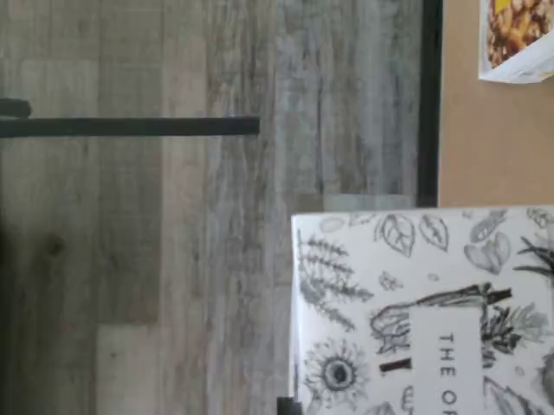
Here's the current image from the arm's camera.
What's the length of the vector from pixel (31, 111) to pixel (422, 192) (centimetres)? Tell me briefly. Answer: ~41.6 cm
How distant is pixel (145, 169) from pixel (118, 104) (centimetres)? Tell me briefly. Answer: Just about 7.4 cm.
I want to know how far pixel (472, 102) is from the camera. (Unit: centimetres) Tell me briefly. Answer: It's roughly 47.6 cm from the lens.
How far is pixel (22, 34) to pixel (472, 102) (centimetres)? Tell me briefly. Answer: Straight line: 45.7 cm.
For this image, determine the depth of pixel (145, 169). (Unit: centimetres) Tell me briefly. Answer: The camera is 54.7 cm from pixel (145, 169).
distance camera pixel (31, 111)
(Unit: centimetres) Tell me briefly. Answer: Estimated at 54.5 cm.
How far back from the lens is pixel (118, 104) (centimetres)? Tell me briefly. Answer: I'd say 54.7 cm.
